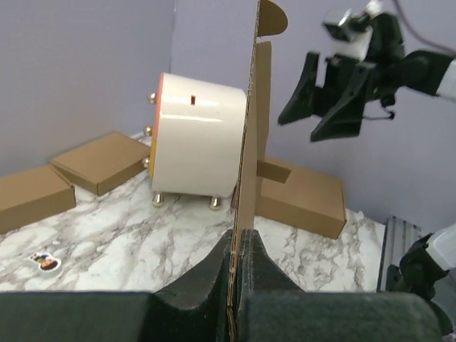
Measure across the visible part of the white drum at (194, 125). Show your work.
Actual size ≈ 22.7 cm
Opposite edges: (186, 193), (200, 80)
Size in pixels = √((200 - 186)² + (193 - 80)²) = 114 px
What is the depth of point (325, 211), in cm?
71.9
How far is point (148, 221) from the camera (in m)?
0.644
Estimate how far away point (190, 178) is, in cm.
62.3
